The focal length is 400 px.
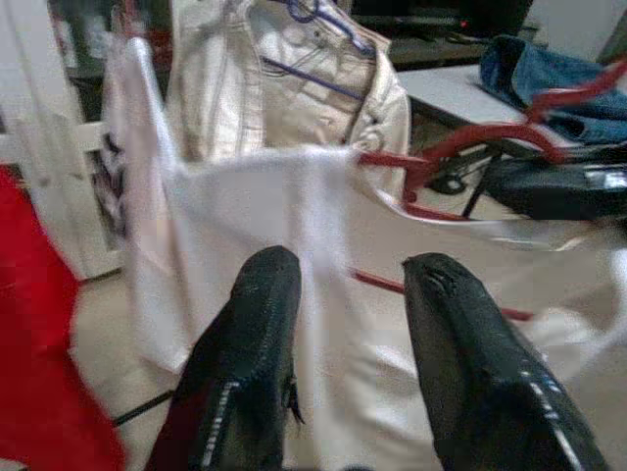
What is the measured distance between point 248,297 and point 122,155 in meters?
0.427

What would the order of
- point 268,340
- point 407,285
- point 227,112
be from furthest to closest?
point 227,112 → point 407,285 → point 268,340

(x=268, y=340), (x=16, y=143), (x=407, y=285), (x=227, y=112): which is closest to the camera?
(x=268, y=340)

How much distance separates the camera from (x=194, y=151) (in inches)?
21.93

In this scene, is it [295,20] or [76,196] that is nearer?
[295,20]

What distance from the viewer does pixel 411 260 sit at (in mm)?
94

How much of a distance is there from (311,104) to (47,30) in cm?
59.8

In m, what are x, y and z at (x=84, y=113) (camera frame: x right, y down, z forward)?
(-0.526, -0.279, 0.902)

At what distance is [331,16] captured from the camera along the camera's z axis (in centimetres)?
51.2

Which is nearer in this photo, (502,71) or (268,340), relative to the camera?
(268,340)

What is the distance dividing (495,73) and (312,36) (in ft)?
1.590

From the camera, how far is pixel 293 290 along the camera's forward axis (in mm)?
83

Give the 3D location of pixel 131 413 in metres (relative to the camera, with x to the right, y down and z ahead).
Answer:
(-0.408, 0.393, 0.881)

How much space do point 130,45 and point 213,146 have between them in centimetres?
16.0

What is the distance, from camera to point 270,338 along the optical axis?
0.066 meters

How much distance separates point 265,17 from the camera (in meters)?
0.514

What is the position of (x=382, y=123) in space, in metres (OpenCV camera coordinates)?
(0.088, -0.149, 0.529)

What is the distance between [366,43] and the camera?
20.31 inches

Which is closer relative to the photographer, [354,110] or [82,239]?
[354,110]

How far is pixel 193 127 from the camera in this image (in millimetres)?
546

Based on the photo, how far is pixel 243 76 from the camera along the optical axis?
508 millimetres

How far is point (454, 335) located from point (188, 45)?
556 millimetres
